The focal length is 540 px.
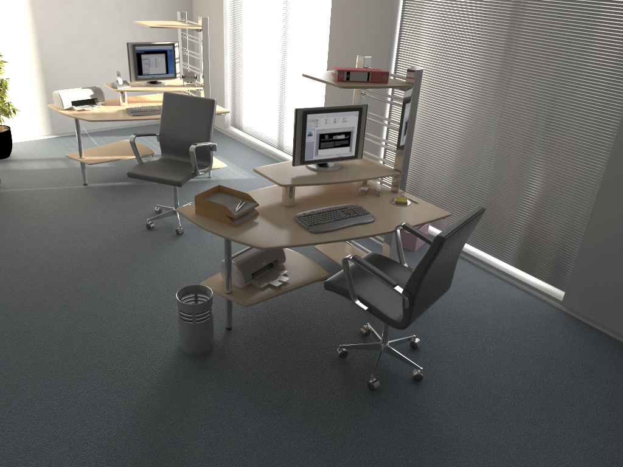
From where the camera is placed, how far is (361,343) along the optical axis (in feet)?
10.6

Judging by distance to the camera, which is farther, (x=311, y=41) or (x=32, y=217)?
(x=311, y=41)

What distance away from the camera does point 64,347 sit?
3199 millimetres

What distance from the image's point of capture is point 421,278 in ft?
8.54

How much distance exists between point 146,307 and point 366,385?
5.10ft

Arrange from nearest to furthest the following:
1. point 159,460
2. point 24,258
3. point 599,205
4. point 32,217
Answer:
point 159,460 → point 599,205 → point 24,258 → point 32,217

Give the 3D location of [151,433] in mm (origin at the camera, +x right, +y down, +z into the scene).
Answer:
(-794, 990, 2673)

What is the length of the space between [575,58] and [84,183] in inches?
174

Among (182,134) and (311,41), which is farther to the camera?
(311,41)

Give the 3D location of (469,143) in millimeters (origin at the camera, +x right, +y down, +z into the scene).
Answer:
(1252, -714, 4263)

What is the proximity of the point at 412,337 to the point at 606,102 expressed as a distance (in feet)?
6.29

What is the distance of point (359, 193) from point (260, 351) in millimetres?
1246

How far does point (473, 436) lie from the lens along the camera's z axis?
9.10 feet

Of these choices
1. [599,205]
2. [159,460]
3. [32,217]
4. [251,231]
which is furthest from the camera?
[32,217]

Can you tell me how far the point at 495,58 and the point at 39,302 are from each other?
360cm

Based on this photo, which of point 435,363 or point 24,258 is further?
point 24,258

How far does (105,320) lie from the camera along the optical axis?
136 inches

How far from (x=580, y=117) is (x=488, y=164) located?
2.57 ft

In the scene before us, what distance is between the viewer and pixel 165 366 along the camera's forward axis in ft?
10.2

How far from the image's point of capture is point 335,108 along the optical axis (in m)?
3.44

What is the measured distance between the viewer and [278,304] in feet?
12.2

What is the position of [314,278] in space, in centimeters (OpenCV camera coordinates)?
(2, 30, 352)

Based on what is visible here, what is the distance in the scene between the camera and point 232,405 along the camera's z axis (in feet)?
9.42
